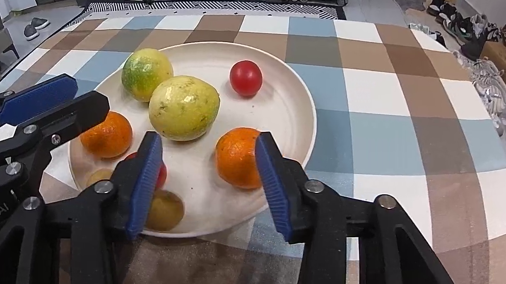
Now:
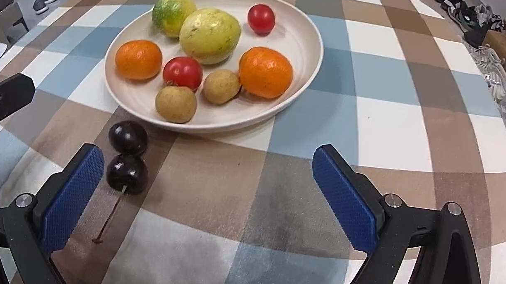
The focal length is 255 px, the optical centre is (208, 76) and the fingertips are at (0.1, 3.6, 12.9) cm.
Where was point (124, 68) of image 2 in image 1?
[89, 147]
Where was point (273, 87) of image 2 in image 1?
[253, 177]
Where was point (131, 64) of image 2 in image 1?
[95, 144]
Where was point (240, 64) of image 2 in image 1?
[217, 149]
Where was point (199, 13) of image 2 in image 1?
[170, 84]
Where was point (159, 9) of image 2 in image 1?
[128, 72]
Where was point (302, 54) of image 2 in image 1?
[291, 123]
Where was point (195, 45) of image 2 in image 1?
[165, 125]
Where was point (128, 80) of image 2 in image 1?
[96, 157]
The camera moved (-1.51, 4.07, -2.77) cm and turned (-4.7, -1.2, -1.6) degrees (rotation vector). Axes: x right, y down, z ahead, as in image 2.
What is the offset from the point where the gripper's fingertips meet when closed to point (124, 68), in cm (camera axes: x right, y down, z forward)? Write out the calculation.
Same point in image 1: (89, 147)
Lens distortion: too large to triangulate
Depth by eye ≈ 19.4 cm
Right of the camera ≈ -6.7 cm
Down from the camera ≈ -0.7 cm
Offset = (right, down, depth) - fingertips = (-6.7, -0.7, 19.4) - (0.1, 3.6, 12.9) = (-6.8, -4.3, 6.5) cm
Is that point where the fingertips would close? no
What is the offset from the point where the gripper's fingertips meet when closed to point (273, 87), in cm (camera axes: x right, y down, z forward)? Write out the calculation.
Same point in image 1: (253, 177)
Lens distortion: too large to triangulate
Depth by eye ≈ 16.6 cm
Right of the camera = (x - centre x) × depth / focal length = (273 - 208) × 16.6 / 255 = 4.2 cm
Down from the camera = (y - centre y) × depth / focal length = (87 - 76) × 16.6 / 255 = 0.7 cm
Offset = (right, down, depth) - fingertips = (4.2, 0.7, 16.6) - (0.1, 3.6, 12.9) = (4.1, -2.9, 3.7) cm
Is that point where the fingertips would close? no
